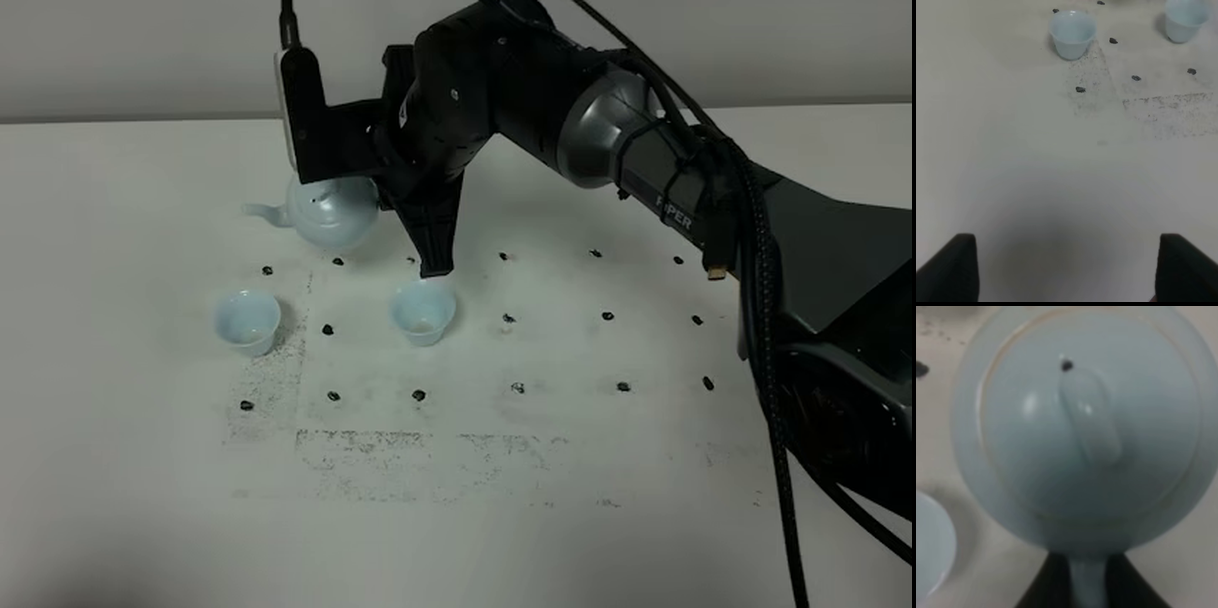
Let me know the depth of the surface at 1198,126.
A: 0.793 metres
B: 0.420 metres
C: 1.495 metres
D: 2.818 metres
B
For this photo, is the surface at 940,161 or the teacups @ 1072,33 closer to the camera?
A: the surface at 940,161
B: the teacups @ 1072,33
A
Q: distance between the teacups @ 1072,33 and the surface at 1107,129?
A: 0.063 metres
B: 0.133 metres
B
